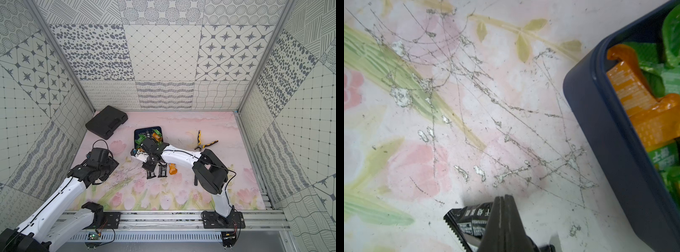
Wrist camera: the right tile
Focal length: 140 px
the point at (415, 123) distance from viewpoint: 149 millimeters
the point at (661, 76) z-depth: 131 millimeters
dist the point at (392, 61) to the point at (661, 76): 267 millimeters
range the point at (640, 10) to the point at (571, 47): 80 millimeters
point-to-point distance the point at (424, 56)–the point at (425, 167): 115 millimeters
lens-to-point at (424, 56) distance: 151 millimeters
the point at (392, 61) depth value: 150 millimeters
